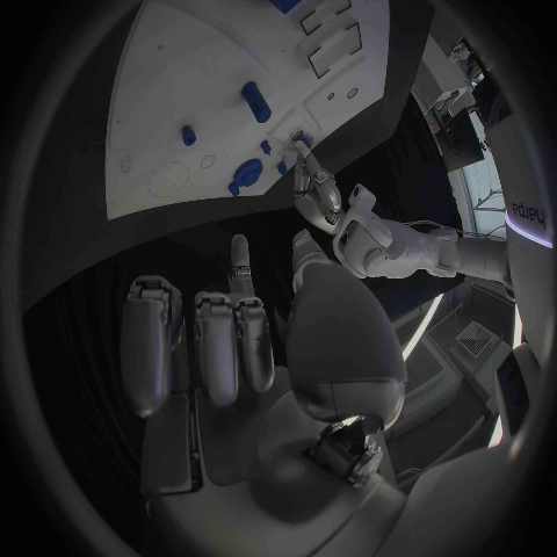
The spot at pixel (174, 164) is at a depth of 0.157 m.
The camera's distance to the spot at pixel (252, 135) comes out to 0.198 m.
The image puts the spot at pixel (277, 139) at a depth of 0.240 m.
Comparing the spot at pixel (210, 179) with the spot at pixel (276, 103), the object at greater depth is the spot at pixel (210, 179).
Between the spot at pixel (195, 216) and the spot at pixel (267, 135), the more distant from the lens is the spot at pixel (195, 216).
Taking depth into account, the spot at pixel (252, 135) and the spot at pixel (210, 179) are 0.094 m apart.
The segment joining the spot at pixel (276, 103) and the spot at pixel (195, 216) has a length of 0.259 m.
